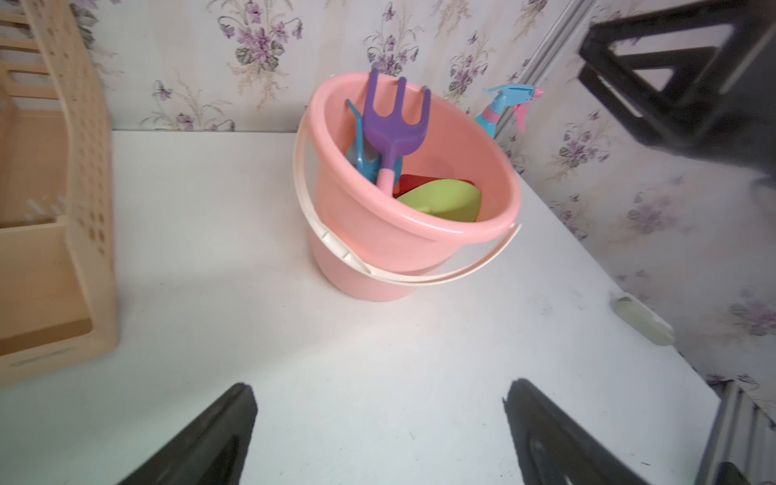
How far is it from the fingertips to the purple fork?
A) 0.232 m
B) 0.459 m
A) 0.232 m
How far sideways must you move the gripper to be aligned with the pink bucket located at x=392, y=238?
Right by 0.007 m.
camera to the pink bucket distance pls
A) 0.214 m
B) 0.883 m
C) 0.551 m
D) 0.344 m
A) 0.214 m
